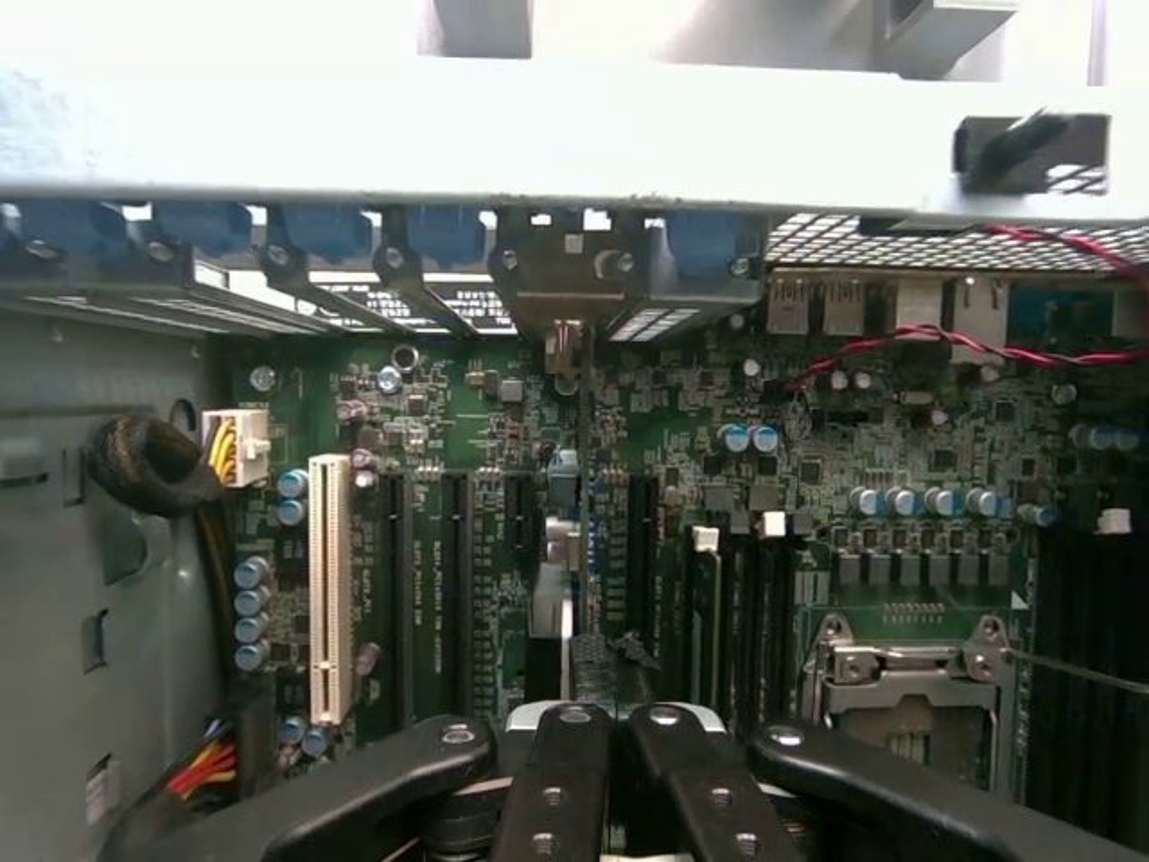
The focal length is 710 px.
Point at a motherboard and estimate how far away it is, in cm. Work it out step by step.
Position in the image: (780, 510)
Edges: (237, 515), (1039, 541)
Size in pixels = sqrt((1039 - 237)^2 + (541 - 515)^2) = 802 px
Physical size: about 27.3 cm
Distance from the camera = focal length * physical size / size in pixels = 710 * 27.3 / 802 = 24.2 cm
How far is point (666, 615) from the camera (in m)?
0.239
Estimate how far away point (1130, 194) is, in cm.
8.7
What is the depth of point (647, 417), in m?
0.237
